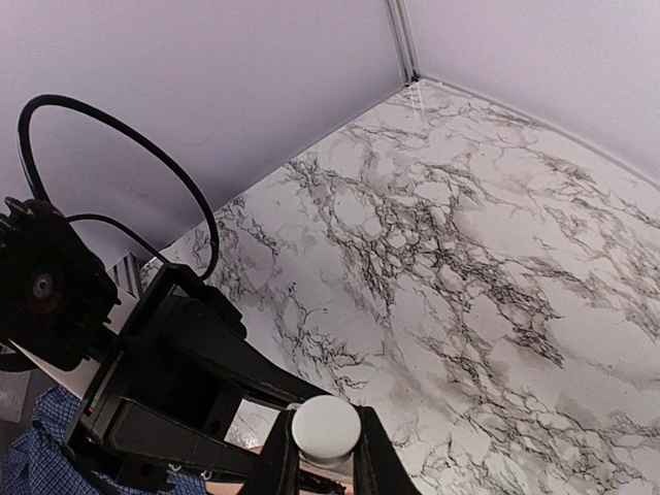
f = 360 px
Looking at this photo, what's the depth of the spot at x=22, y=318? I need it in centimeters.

Approx. 7.1 cm

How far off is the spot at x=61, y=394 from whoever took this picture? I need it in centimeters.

Approx. 39.9 cm

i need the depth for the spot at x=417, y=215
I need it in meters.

Approx. 0.472 m

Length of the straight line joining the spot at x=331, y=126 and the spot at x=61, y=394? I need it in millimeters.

Approx. 716 mm

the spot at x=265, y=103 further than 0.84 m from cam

Nope

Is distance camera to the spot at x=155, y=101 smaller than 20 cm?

Nope

